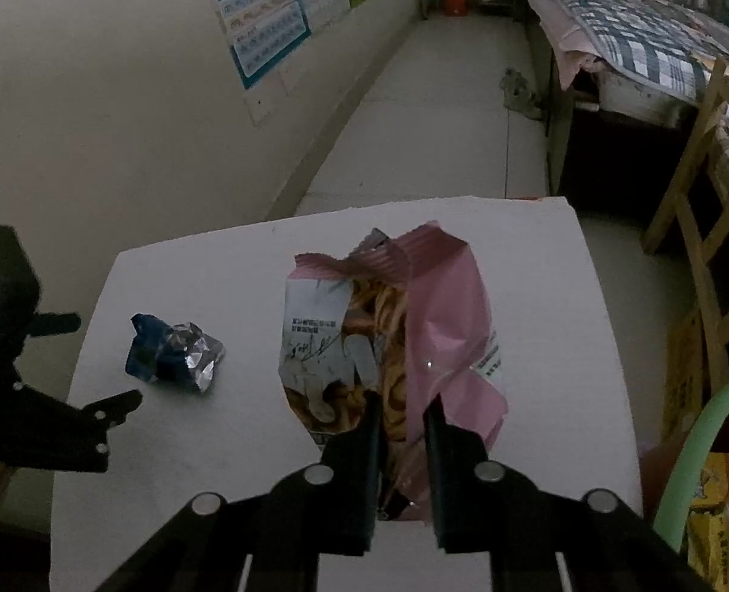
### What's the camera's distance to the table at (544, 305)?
Looks like 25.9 centimetres.

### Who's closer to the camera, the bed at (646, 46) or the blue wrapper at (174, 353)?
Pretty sure it's the blue wrapper.

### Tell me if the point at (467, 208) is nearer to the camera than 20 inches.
Yes

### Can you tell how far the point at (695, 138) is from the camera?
Its depth is about 45.9 centimetres.

